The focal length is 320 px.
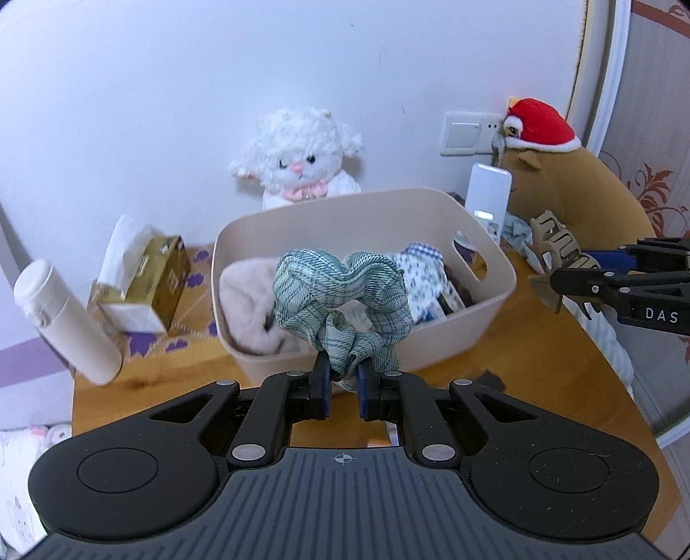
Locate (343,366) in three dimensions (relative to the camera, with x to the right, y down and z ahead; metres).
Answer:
(0.000, 0.030, 0.121)

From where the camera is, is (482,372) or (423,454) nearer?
(423,454)

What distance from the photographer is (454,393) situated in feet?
0.292

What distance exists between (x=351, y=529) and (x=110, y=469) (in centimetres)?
5.0

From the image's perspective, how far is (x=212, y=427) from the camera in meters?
0.073

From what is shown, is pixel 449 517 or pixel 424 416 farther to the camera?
pixel 424 416

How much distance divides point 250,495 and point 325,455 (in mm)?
19

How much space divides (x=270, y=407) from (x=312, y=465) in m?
0.026

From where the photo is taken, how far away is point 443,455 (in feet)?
0.195

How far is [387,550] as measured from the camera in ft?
0.120

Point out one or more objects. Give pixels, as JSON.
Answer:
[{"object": "white bottle", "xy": [65, 319]}, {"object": "beige plastic storage bin", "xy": [431, 345]}, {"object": "round wooden table", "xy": [539, 366]}, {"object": "green plaid scrunchie", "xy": [341, 297]}, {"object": "white plush lamb", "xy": [300, 160]}, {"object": "gold tissue box", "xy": [147, 284]}]

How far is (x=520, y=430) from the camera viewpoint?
0.063 metres

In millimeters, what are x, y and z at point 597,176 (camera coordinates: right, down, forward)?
(481, -215, 434)

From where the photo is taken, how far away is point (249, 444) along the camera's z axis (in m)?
0.064

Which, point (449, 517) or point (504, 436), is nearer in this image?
point (449, 517)

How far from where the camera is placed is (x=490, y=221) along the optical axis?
0.476 m

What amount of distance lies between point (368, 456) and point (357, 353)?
0.060 meters

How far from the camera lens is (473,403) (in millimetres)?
80
